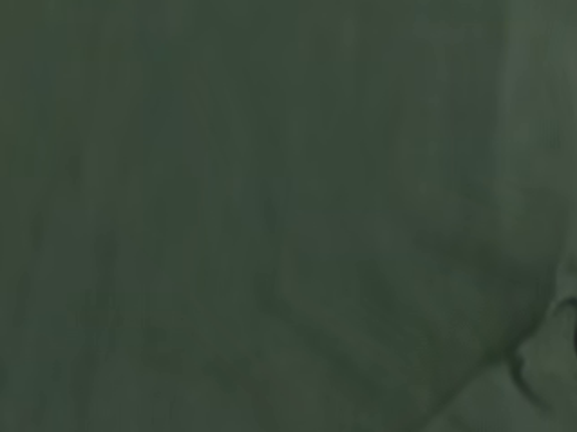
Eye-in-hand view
Q: Is the distance from the camera to point x=143, y=44 smaller than the distance from the camera to point x=530, y=291?
Options: No | Yes
A: No
Q: Range to point x=147, y=201?
Options: 28.0cm | 17.8cm
A: 28.0cm
Q: How far is point x=174, y=306 away from point x=346, y=109?
Options: 13.8cm | 6.3cm
A: 6.3cm
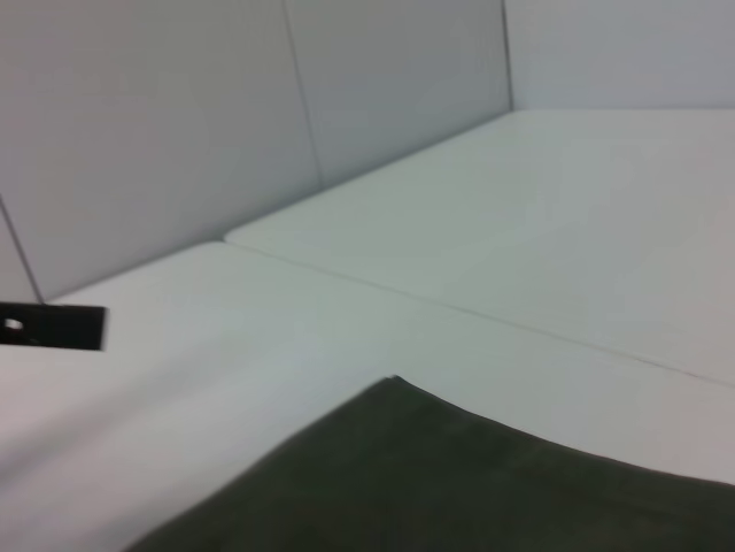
Q: Is the distance from the camera to point x=238, y=393 smaller than the distance from the camera to point x=190, y=227?
Options: Yes | No
A: Yes
Q: Range to point x=380, y=252?
Options: 33.1cm | 69.8cm
A: 69.8cm
Q: How far is point x=644, y=351 away from point x=190, y=227?
Options: 57.7cm | 32.6cm
A: 57.7cm
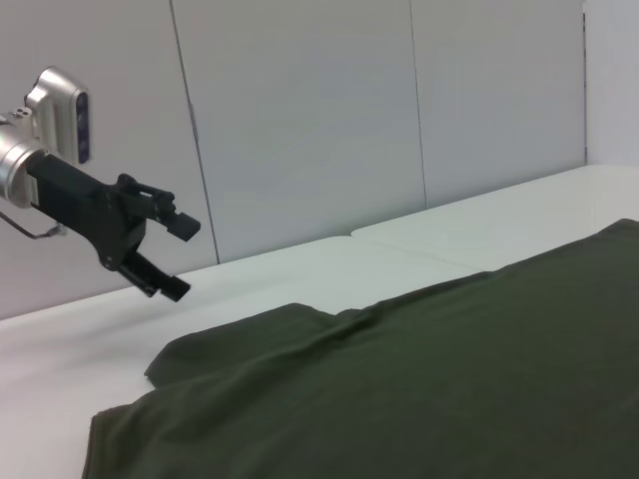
Q: Is the distance from the camera to point x=609, y=206 smaller than the distance from the camera to point x=358, y=337?
Options: No | Yes
A: No
Q: Range to point x=597, y=394?
Options: 40.4cm | 59.8cm
A: 40.4cm
Q: How far is point x=524, y=406 away from point x=358, y=337?
Options: 32.9cm | 63.3cm | 17.1cm
A: 17.1cm
